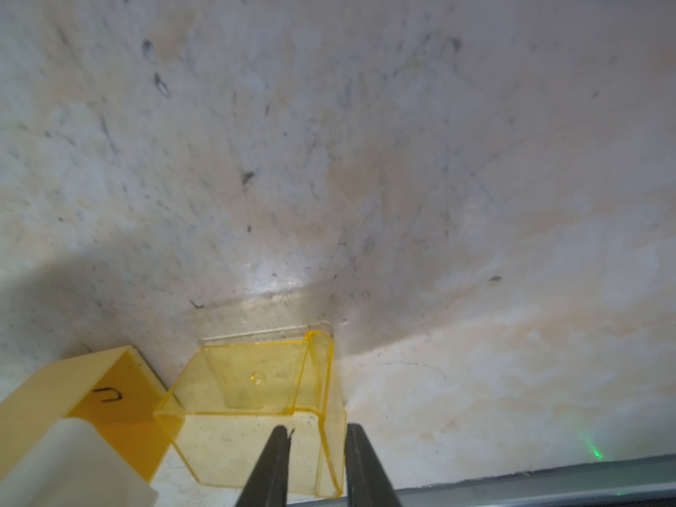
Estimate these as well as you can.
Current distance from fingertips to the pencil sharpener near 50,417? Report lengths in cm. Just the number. 9.0
